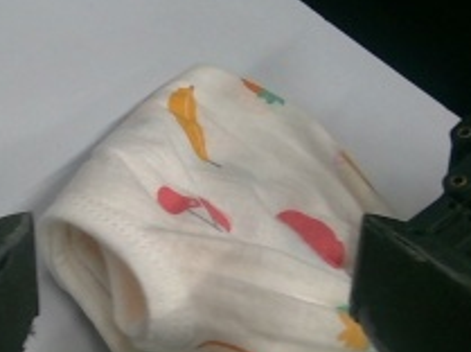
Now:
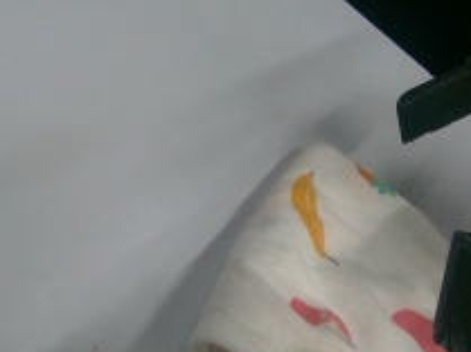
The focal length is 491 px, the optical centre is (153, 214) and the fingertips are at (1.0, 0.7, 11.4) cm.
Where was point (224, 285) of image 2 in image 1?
[84, 169]
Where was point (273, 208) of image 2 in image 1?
[147, 111]
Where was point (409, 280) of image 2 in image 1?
[297, 186]
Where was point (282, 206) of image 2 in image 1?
[157, 110]
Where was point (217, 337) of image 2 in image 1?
[65, 214]
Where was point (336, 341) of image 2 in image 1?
[203, 220]
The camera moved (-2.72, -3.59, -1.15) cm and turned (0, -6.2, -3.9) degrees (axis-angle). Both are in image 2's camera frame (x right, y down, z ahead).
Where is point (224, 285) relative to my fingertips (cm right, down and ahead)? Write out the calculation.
In image 1: (84, 169)
Lens distortion: small
Without the rotation = (84, 169) rotated by (0, 6.2, 3.9) degrees = (141, 167)
Shift in y = 167 - 285 = -118 px
Pixels from centre = 167 - 214 = -47 px
Depth = (focal length × move down - pixels from centre × move ahead) / shift = (491 × (-3.59) - (-47) × (-1.15)) / (-118) = (-1762.69 - 54.05) / (-118) = -1816.74 / (-118) = 15.4 cm
Right of the camera = (x - centre x) × depth / focal length = (224 - 153) × 15.4 / 491 = 2.2 cm
Down from the camera = (y - centre y) × depth / focal length = (285 - 214) × 15.4 / 491 = 2.2 cm
Offset = (right, down, depth) - fingertips = (2.2, 2.2, 15.4) - (1.0, 0.7, 11.4) = (1.2, 1.5, 4.0) cm
Between the fingers? no
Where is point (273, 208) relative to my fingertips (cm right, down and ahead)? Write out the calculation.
In image 1: (147, 111)
Lens distortion: small
Without the rotation = (147, 111) rotated by (0, 6.2, 3.9) degrees = (207, 112)
Shift in y = 112 - 208 = -96 px
Pixels from centre = 112 - 214 = -102 px
Depth = (focal length × move down - pixels from centre × move ahead) / shift = (491 × (-3.59) - (-102) × (-1.15)) / (-96) = (-1762.69 - 117.3) / (-96) = -1879.99 / (-96) = 19.6 cm
Right of the camera = (x - centre x) × depth / focal length = (273 - 153) × 19.6 / 491 = 4.8 cm
Down from the camera = (y - centre y) × depth / focal length = (208 - 214) × 19.6 / 491 = -0.2 cm
Offset = (right, down, depth) - fingertips = (4.8, -0.2, 19.6) - (1.0, 0.7, 11.4) = (3.8, -0.9, 8.2) cm
Between the fingers? no
